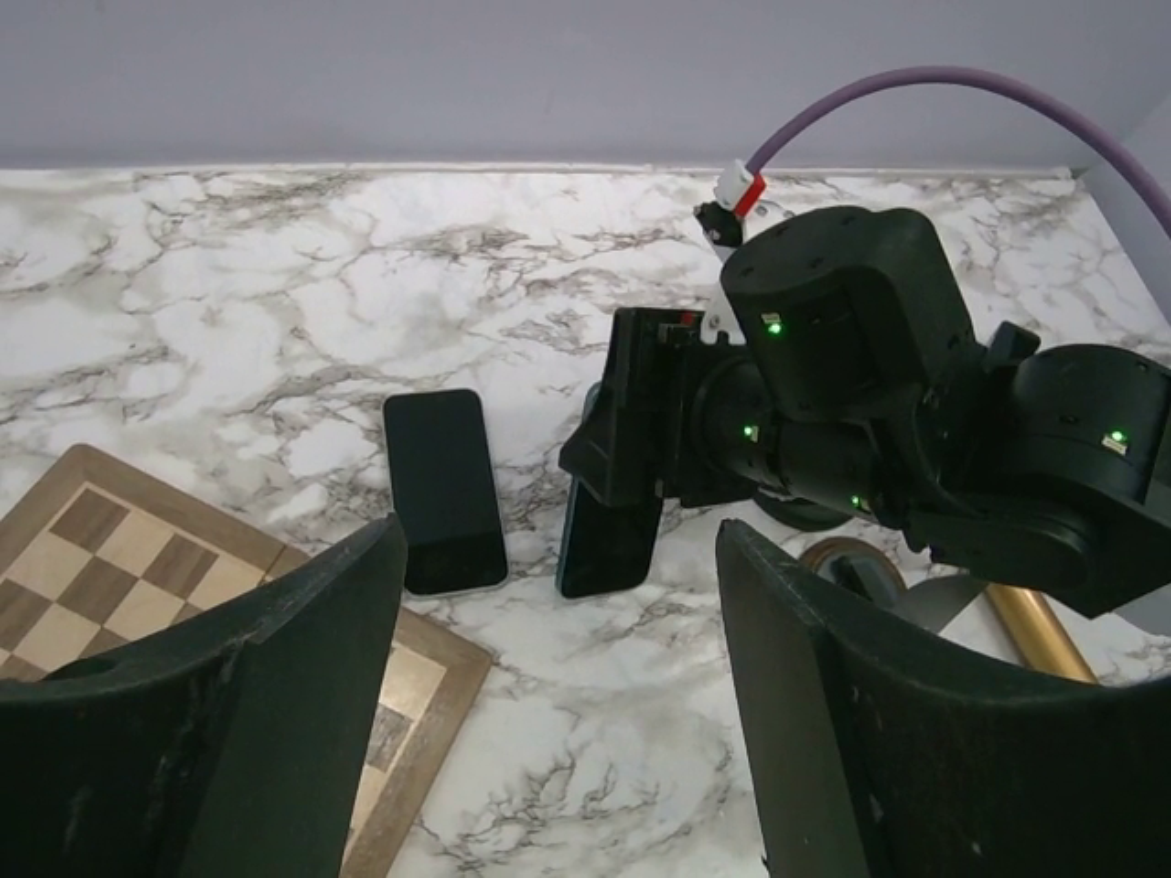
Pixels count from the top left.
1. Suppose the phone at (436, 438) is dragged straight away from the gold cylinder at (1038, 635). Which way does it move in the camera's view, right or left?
left
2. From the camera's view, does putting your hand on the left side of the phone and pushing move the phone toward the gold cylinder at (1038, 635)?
yes
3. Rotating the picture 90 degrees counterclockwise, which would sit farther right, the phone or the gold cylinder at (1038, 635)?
the gold cylinder
